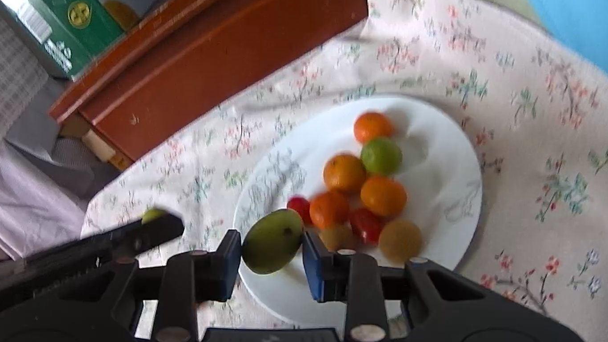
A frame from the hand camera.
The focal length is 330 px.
Left or right: which way does the green fruit at column 273, row 241 travel to reach the white plate at column 441, row 175 in this shot?
A) right
B) left
-> A)
To bring the small fruit at column 384, row 197 to the green fruit at column 273, row 241, should the robot move it toward the left or the right side of the image?
A) right
B) left
-> B)
In this photo, which way must the white plate at column 441, row 175 travel vertically to reach the green fruit at column 273, row 241: up or down?
A) down
B) up
-> A)
